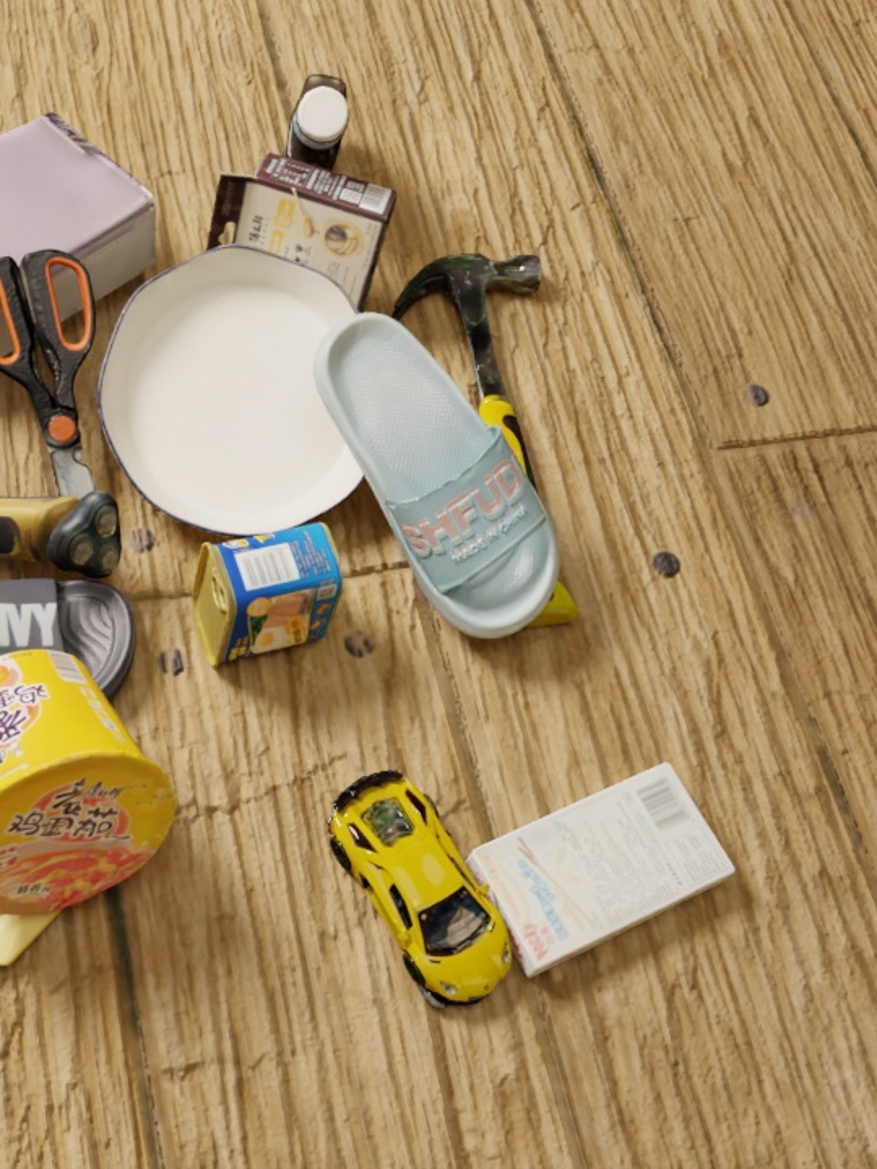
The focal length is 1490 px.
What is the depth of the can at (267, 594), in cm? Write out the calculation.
Edge pixels: (194, 607), (342, 580)
Physical span ≈ 10.1 cm
Span in the image = √((342 - 194)² + (607 - 580)²) = 150 px
Depth = focal length · physical span / span in the image = 1490 · 10.1 / 150 = 100.3 cm
